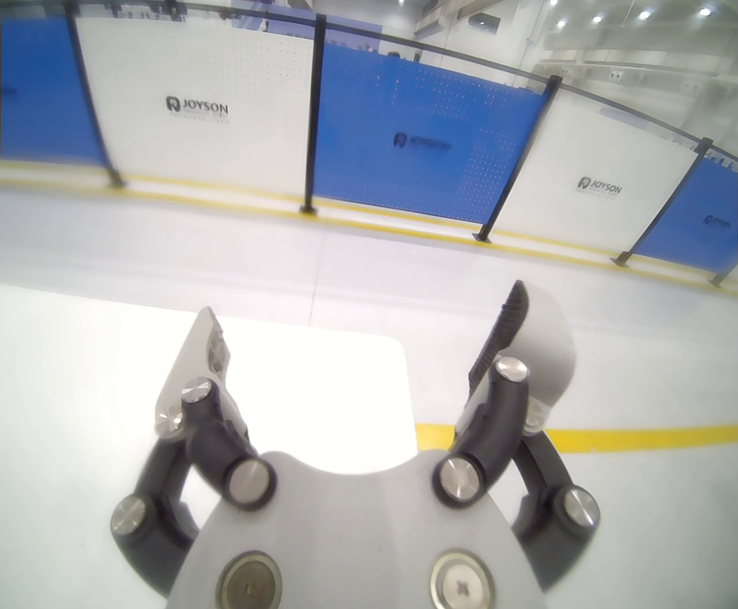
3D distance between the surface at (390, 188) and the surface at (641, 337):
1.9 metres
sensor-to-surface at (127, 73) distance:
1.5 metres
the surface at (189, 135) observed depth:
1.8 metres
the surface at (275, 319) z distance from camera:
1.3 metres
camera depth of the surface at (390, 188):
2.1 metres
